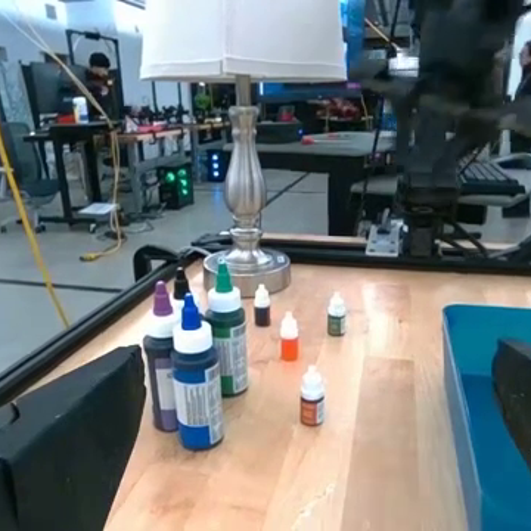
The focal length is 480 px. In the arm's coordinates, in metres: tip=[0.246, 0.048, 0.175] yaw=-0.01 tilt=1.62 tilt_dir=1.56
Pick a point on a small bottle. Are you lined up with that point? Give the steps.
Small bottle: at (311, 390)
Where the gripper would land if lowered straight down: below the picture
Error right in the picture ≈ 0.019 m
Error up in the picture ≈ 0.239 m
Picture right, in the arm's axes = (cos(yaw), sin(yaw)) = (cos(-0.01), sin(-0.01)) = (1.000, -0.010)
Picture up, in the arm's axes = (-sin(yaw), cos(yaw)) = (0.010, 1.000)
Move = error right × picture right + error up × picture up = 0.019 × (1.000, -0.010) + 0.239 × (0.010, 1.000) = (0.021, 0.239) m
Goal = tip + move = (0.246, 0.048) + (0.021, 0.239) = (0.267, 0.287) m
Distance to move = √(0.021² + 0.239²) = 0.240 m
Lined up (within 0.02 m)? 0.240 ≥ 0.02, so no
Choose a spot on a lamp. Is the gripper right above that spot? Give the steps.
Lamp: at (216, 42)
Where the gripper would land if lowered straight down: below the picture
Error right in the picture ≈ -0.063 m
Error up in the picture ≈ 0.416 m
Picture right, in the arm's axes = (cos(yaw), sin(yaw)) = (cos(-0.01), sin(-0.01)) = (1.000, -0.010)
Picture up, in the arm's axes = (-sin(yaw), cos(yaw)) = (0.010, 1.000)
Move = error right × picture right + error up × picture up = -0.063 × (1.000, -0.010) + 0.416 × (0.010, 1.000) = (-0.059, 0.417) m
Goal = tip + move = (0.246, 0.048) + (-0.059, 0.417) = (0.187, 0.465) m
Distance to move = √((-0.059)² + 0.417²) = 0.421 m
Lined up (within 0.02 m)? 0.421 ≥ 0.02, so no
